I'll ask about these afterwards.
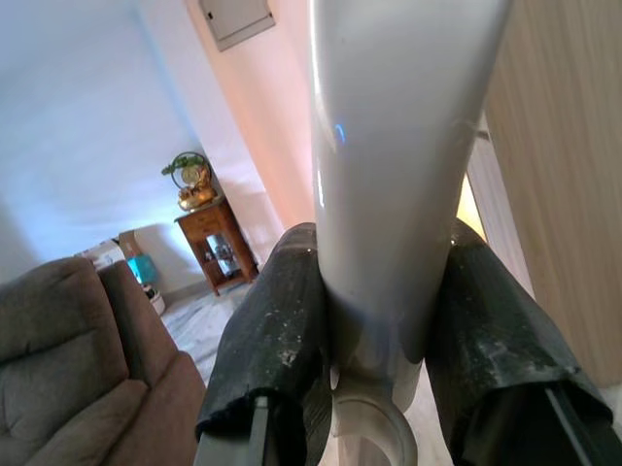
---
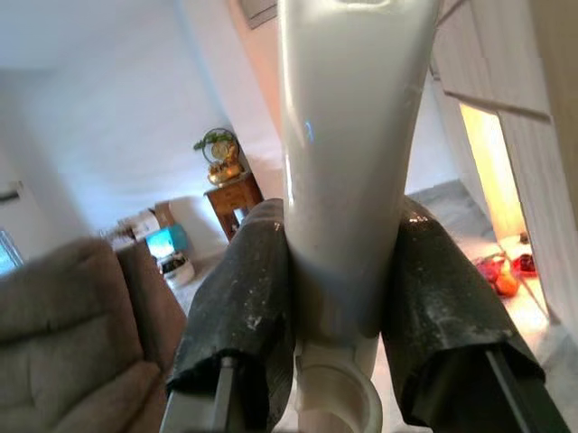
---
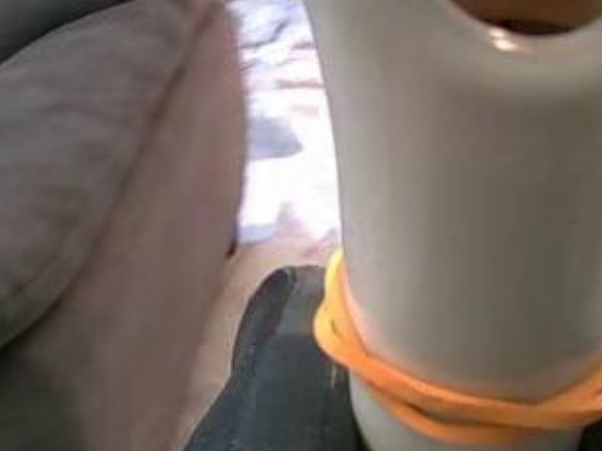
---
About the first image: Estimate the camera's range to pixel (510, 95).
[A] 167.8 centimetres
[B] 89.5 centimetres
B

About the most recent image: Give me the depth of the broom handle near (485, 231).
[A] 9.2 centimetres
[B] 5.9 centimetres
B

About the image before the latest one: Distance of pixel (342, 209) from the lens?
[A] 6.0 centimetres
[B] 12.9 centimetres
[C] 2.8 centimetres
A

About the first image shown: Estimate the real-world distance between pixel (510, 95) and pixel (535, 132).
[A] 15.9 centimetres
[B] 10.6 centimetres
B

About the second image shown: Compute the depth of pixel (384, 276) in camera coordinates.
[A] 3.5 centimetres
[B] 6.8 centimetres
B

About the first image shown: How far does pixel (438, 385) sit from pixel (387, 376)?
1.1 centimetres.

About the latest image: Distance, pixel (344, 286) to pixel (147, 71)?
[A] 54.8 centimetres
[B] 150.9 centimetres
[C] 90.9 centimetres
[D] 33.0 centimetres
C

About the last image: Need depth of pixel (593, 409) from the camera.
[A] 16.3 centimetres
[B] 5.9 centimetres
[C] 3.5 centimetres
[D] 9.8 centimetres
B

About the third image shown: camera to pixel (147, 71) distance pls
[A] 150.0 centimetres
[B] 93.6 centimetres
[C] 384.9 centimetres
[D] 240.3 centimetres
B

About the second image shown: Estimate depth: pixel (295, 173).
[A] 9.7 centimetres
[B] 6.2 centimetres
B

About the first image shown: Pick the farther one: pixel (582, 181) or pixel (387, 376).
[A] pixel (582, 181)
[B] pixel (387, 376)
A

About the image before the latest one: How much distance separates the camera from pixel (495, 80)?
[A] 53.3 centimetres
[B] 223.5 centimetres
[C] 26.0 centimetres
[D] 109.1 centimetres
D

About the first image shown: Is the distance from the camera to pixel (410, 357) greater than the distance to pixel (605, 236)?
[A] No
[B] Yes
A

